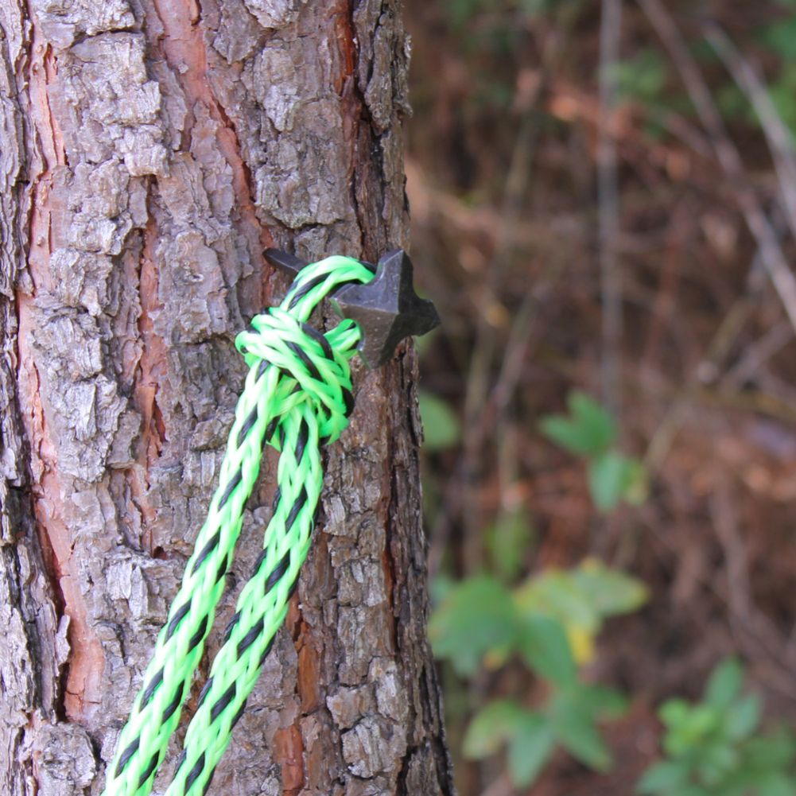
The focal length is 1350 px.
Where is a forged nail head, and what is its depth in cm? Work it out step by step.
Location: (386, 308)
Opposite edges: (370, 366), (401, 249)
Size in pixels = √((401 - 370)² + (366 - 249)²) = 121 px
Real size ≈ 4.4 cm
Distance = focal length · real size / size in pixels = 1350 · 4.4 / 121 = 49.1 cm
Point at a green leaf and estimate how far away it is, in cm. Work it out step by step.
Location: (473, 623)
Opposite edges: (446, 658), (502, 585)
Size in pixels = √((502 - 446)² + (658 - 585)²) = 92 px
Real size ≈ 6.6 cm
Distance = focal length · real size / size in pixels = 1350 · 6.6 / 92 = 96.8 cm
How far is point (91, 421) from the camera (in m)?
0.497
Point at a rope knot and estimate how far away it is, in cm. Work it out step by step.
Location: (301, 367)
Opposite edges: (255, 316), (346, 425)
Size in pixels = √((346 - 255)² + (425 - 316)²) = 142 px
Real size ≈ 5.0 cm
Distance = focal length · real size / size in pixels = 1350 · 5.0 / 142 = 47.5 cm
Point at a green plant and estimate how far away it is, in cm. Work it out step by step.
Location: (545, 650)
Opposite edges: (534, 576), (536, 776)
Size in pixels = √((536 - 534)² + (776 - 576)²) = 200 px
Real size ≈ 15.1 cm
Distance = focal length · real size / size in pixels = 1350 · 15.1 / 200 = 101.9 cm
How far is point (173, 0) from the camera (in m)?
0.487
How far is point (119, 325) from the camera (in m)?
0.495
